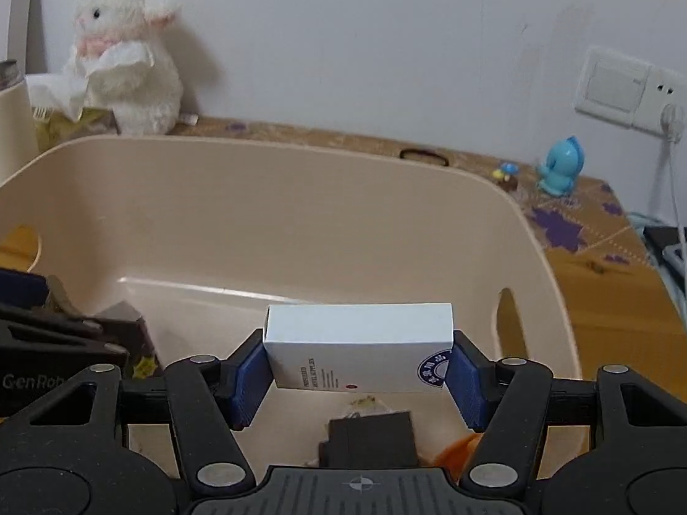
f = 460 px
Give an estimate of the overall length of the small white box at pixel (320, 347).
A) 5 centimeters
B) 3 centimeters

A

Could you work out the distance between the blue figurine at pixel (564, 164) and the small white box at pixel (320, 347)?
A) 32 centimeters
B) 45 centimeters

B

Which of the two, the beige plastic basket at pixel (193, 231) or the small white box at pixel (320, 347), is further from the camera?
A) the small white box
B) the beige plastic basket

B

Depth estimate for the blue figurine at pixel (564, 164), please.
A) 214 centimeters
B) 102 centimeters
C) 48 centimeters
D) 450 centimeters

C

